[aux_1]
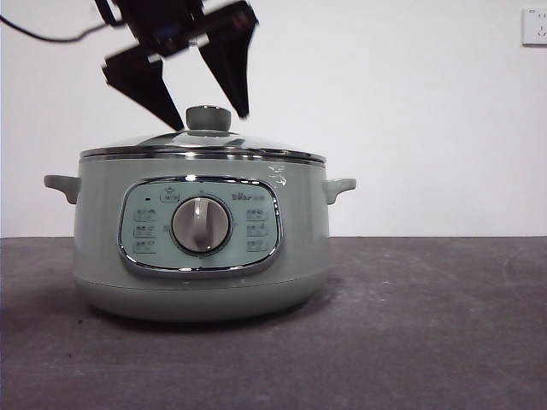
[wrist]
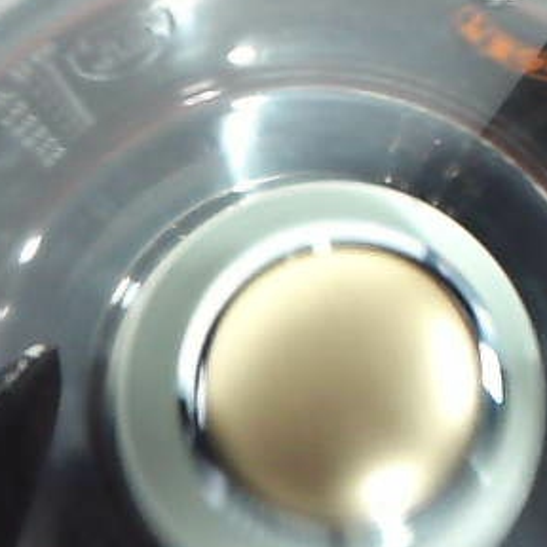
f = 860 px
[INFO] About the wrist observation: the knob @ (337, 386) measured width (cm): 4.1
